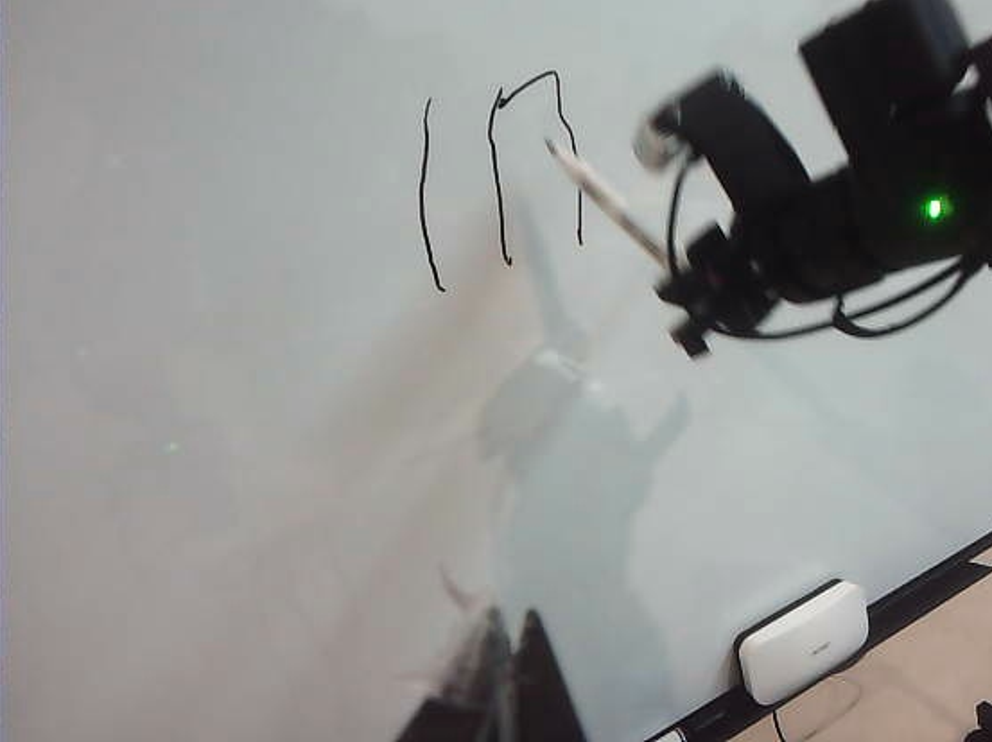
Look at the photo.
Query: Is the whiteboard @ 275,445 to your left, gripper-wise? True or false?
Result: True
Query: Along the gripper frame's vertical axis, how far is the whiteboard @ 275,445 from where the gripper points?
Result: Down 9.0in
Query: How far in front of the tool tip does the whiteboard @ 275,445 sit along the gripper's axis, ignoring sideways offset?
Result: 12.9in
